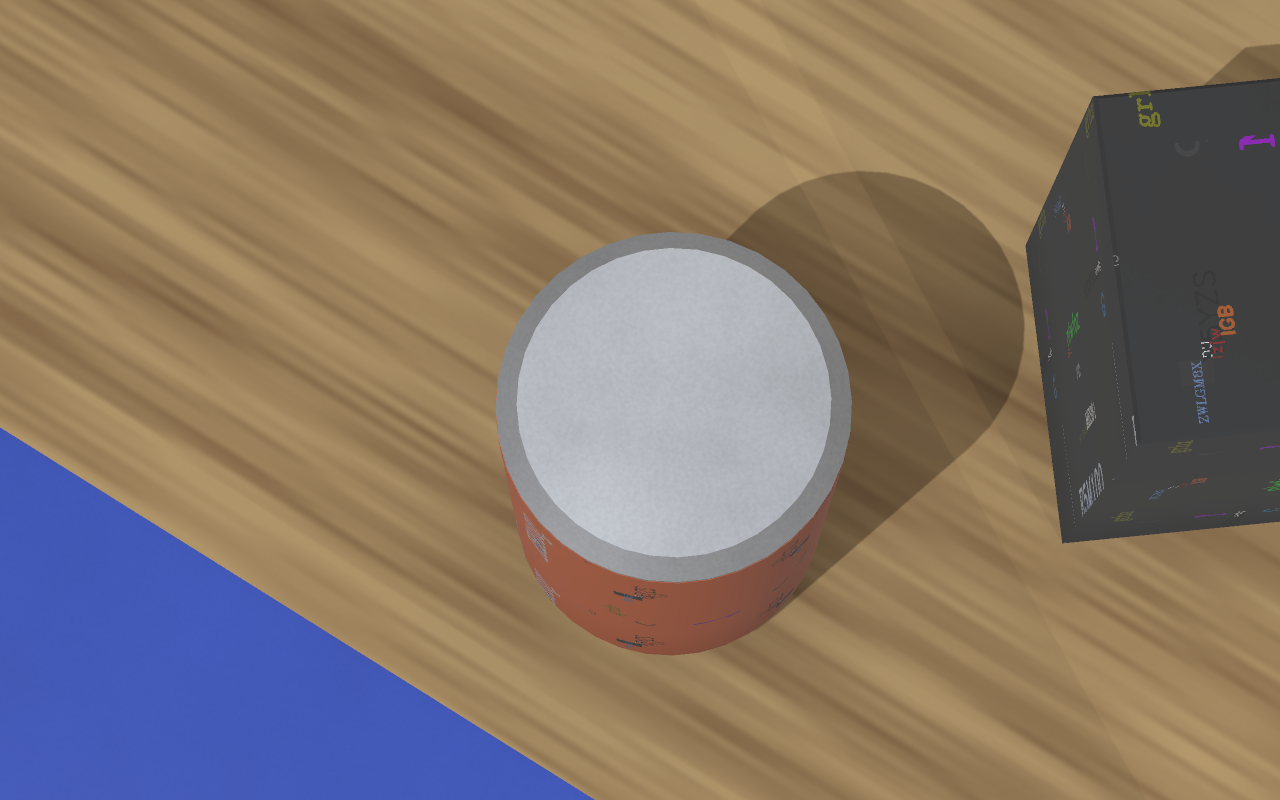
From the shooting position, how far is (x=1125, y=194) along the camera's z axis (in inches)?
26.84

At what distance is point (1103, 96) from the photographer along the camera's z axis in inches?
26.99

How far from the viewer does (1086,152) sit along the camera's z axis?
0.70 m

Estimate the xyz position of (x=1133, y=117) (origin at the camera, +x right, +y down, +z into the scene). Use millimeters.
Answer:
(92, -53, 684)

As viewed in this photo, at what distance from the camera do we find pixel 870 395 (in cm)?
80.1

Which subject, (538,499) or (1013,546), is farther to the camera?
(1013,546)

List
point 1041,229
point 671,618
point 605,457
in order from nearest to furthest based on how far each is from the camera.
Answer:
point 605,457, point 671,618, point 1041,229

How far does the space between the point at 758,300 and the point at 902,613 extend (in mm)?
134

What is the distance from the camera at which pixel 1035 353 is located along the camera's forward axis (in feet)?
2.63

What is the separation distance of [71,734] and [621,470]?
0.17 m

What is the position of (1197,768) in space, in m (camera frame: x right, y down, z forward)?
(0.119, 0.079, 0.786)

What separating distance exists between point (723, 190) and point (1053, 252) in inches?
3.31

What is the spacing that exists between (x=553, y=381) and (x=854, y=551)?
0.452 feet

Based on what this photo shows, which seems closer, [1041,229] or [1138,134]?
[1138,134]

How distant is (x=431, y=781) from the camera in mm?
786

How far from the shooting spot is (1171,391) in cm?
67.5

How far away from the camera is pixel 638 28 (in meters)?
0.82
